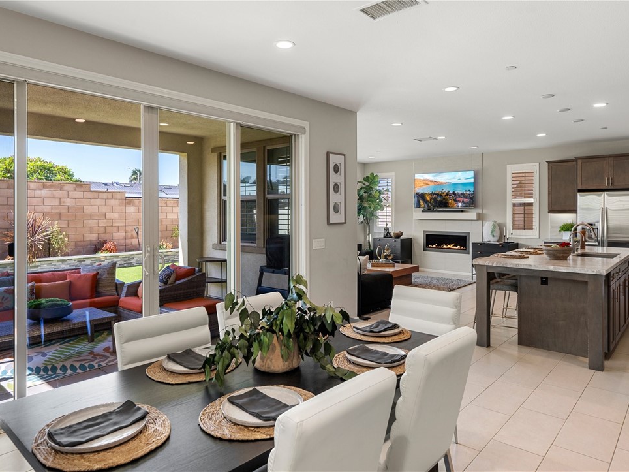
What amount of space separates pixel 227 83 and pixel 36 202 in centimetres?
191

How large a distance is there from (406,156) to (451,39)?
6.74 meters

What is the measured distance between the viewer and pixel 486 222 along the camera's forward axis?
9363mm

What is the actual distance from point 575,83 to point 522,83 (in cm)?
52

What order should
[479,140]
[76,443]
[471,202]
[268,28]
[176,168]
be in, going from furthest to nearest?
[471,202] > [479,140] > [176,168] > [268,28] > [76,443]

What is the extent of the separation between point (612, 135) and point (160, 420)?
818 centimetres

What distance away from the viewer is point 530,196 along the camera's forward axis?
8.75 meters

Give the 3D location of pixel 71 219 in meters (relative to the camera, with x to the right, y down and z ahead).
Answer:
(-1.73, -0.12, 3.15)

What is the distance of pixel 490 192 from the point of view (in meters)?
9.32

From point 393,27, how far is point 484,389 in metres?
2.79

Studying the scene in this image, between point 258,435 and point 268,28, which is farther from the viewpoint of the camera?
point 268,28

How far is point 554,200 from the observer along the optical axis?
314 inches

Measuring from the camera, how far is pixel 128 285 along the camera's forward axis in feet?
11.3

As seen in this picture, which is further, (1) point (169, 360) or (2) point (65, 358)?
(2) point (65, 358)

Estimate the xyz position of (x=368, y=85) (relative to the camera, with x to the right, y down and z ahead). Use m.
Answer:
(0.53, -1.48, 4.36)

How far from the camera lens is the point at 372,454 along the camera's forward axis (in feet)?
4.35

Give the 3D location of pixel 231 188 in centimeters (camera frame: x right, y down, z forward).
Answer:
(-79, -45, 422)

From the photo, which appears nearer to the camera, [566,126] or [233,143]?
[233,143]

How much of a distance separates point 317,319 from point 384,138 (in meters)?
6.09

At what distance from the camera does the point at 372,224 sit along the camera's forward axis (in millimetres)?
11120

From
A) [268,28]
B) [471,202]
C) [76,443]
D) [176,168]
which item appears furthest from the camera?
[471,202]

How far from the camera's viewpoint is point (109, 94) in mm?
3175

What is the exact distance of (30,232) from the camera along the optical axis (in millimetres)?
2935
